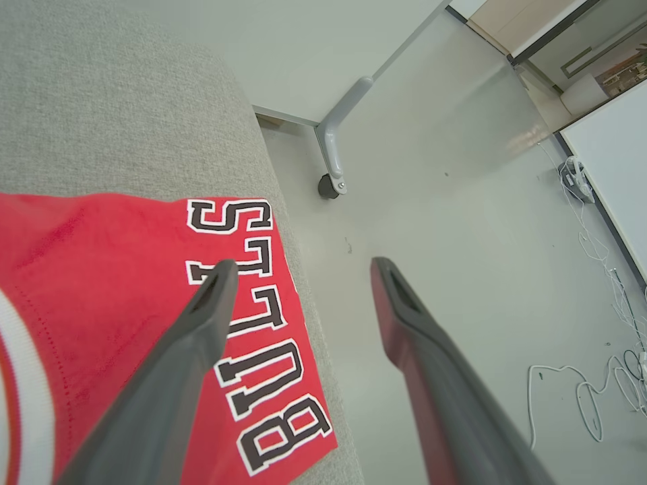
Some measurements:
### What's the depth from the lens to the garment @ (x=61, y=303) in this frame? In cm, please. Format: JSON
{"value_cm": 11.5}

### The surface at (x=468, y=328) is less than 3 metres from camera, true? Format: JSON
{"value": true}

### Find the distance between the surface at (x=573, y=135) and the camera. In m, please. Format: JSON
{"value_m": 2.946}

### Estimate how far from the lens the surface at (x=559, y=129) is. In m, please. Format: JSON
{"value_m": 3.040}

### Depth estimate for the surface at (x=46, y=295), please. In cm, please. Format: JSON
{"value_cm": 11.2}

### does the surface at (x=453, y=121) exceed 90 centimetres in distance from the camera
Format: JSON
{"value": true}

